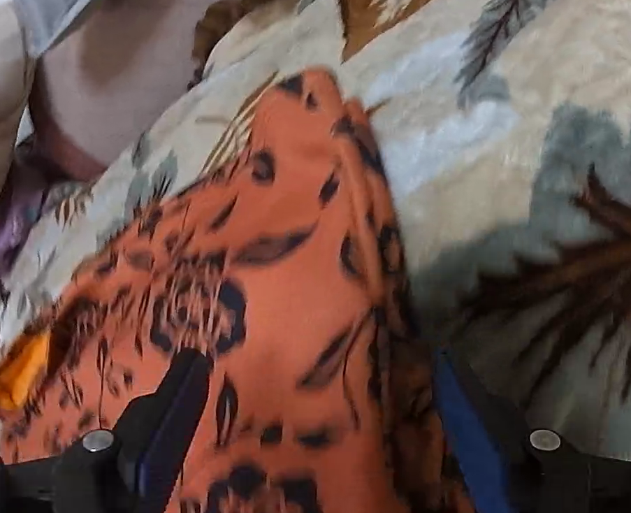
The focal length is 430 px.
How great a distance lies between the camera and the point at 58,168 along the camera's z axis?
1.980 feet

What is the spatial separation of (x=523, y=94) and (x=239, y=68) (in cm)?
27.2

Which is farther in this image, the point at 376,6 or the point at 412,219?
the point at 376,6

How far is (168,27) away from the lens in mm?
406

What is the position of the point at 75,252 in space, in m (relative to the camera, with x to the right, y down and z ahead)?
(-0.300, -0.002, 0.478)

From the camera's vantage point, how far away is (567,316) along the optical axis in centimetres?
12.8

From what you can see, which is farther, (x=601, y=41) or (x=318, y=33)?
(x=318, y=33)

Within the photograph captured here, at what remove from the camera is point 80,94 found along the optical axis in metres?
0.47

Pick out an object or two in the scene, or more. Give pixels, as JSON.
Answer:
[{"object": "orange garment", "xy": [265, 349]}]

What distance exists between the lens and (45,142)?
54.4 cm

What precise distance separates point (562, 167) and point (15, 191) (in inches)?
28.31

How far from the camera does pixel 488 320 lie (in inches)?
5.79

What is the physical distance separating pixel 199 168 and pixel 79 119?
29.9cm

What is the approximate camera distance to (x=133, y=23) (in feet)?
1.33

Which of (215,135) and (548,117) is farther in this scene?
(215,135)

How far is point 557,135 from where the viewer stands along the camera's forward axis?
0.15 meters

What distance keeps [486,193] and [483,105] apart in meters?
0.05

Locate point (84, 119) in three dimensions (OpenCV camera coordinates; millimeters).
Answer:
(-313, -182, 499)
